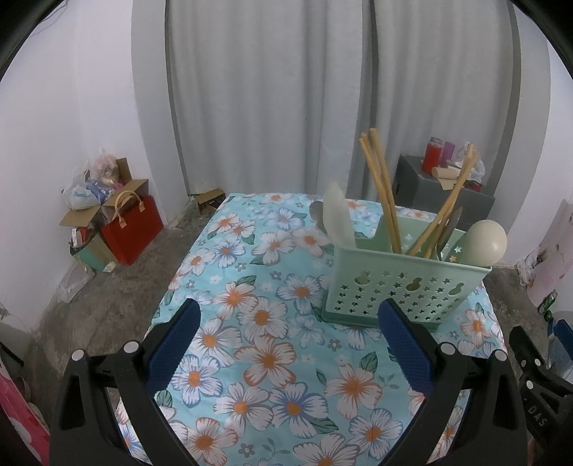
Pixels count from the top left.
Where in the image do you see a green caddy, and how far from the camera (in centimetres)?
<404, 283>, 19.8 centimetres
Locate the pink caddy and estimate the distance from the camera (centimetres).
not in frame
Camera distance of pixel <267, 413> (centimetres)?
18.2 centimetres
